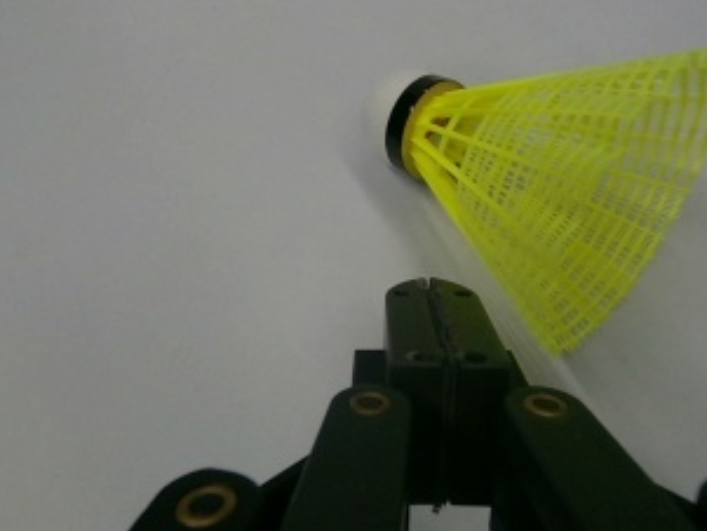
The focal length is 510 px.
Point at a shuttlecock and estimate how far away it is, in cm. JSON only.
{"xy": [557, 158], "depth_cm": 8.9}
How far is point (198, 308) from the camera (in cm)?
14.0
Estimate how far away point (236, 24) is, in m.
0.176
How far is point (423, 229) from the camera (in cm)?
14.0
